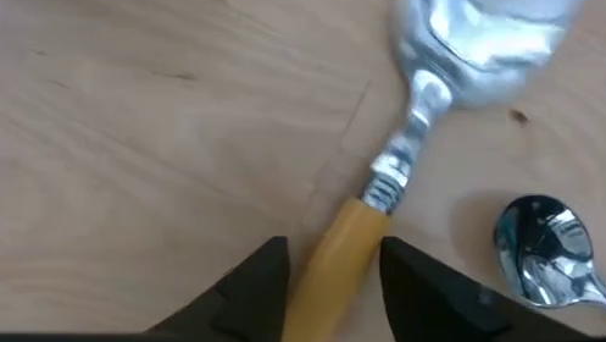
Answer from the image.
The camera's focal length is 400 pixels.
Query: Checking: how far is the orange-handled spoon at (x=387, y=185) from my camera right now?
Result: Maybe 10.1 cm.
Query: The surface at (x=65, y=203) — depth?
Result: I'd say 9.0 cm.
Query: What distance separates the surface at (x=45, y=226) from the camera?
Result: Depth: 8.9 cm.
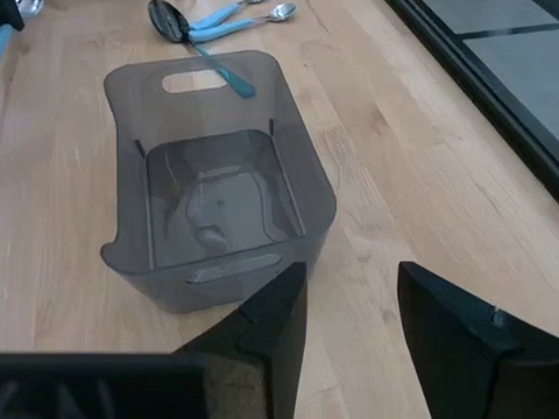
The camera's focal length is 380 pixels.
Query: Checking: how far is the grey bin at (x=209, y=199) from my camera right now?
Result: Maybe 33.6 cm.
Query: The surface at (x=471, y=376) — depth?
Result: I'd say 6.3 cm.
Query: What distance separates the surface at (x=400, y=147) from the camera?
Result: Depth: 37.3 cm.
